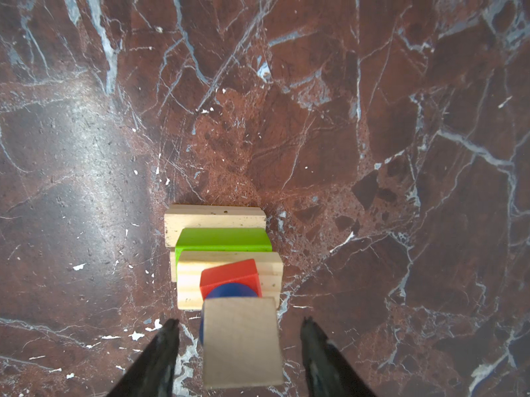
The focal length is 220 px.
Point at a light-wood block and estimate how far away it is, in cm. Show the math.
Pixel: (241, 345)
Opposite edges: (203, 343), (278, 340)
Apparent span = √((278 − 203)² + (343 − 340)²) = 75 px
Real span ≈ 3.0 cm
Distance = focal length × real span ÷ apparent span = 220 × 3.0 ÷ 75 = 8.8 cm
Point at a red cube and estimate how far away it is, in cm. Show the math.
Pixel: (238, 272)
Opposite edges: (200, 288), (258, 277)
Apparent span = √((258 − 200)² + (288 − 277)²) = 59 px
Real span ≈ 2.9 cm
Distance = focal length × real span ÷ apparent span = 220 × 2.9 ÷ 59 = 10.8 cm
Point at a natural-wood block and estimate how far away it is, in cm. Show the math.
Pixel: (183, 215)
Opposite edges: (164, 227), (259, 208)
Apparent span = √((259 − 164)² + (227 − 208)²) = 97 px
Real span ≈ 7.5 cm
Distance = focal length × real span ÷ apparent span = 220 × 7.5 ÷ 97 = 17.0 cm
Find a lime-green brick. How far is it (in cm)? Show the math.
Pixel: (199, 239)
Opposite edges: (175, 246), (267, 234)
Apparent span = √((267 − 175)² + (246 − 234)²) = 93 px
Real span ≈ 6.1 cm
Distance = focal length × real span ÷ apparent span = 220 × 6.1 ÷ 93 = 14.4 cm
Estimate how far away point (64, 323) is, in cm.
21.1
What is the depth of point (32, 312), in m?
0.207
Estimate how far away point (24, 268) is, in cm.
19.6
